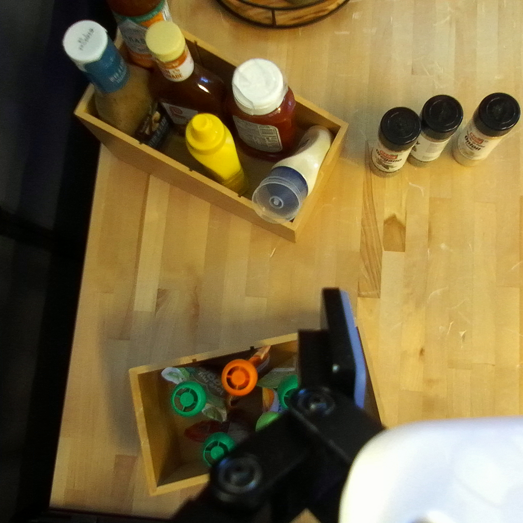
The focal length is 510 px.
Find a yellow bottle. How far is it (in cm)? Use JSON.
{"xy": [211, 146], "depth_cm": 52.2}
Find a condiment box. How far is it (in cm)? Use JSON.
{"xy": [169, 164], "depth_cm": 57.2}
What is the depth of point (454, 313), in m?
0.624
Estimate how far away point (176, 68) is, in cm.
49.7
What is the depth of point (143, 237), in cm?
66.1
